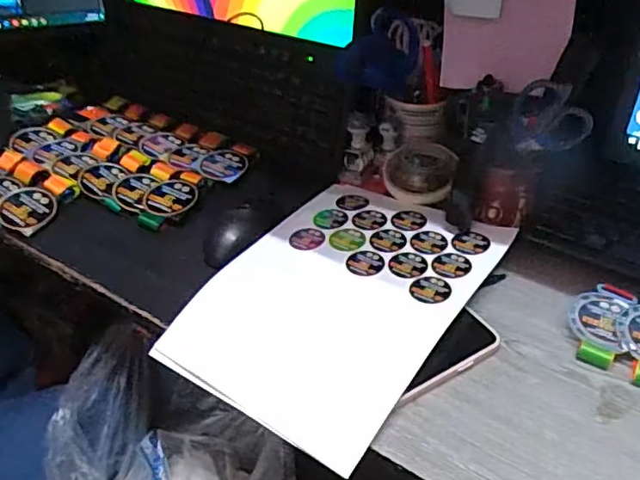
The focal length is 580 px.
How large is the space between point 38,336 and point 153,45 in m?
0.506

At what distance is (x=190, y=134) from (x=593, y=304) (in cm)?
53.9

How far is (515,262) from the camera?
58.9 cm

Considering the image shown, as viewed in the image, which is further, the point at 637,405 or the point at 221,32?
the point at 221,32

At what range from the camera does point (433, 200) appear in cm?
64.1

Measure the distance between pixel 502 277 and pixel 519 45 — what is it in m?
0.237

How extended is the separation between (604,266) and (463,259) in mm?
147

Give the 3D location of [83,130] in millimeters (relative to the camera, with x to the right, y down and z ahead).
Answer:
(-332, -154, 812)

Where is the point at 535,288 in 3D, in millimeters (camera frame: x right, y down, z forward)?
(211, 48, 568)

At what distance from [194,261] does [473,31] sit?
14.81 inches

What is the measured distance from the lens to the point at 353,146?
0.685 meters

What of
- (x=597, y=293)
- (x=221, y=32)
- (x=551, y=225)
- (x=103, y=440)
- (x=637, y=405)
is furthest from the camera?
(x=221, y=32)

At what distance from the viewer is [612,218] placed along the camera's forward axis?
580mm

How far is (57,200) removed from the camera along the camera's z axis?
2.248ft

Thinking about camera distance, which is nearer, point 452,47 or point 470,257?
point 470,257

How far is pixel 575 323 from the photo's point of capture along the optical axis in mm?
507

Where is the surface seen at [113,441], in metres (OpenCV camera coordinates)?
(-0.257, 0.250, 0.719)

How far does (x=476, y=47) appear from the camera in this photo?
61.5cm

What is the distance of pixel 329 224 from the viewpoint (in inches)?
24.35

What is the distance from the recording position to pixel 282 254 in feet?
1.901

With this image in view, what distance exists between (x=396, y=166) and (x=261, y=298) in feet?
0.750

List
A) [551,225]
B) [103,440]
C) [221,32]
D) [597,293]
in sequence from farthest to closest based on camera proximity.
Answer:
[221,32]
[103,440]
[551,225]
[597,293]

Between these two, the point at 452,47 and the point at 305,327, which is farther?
the point at 452,47
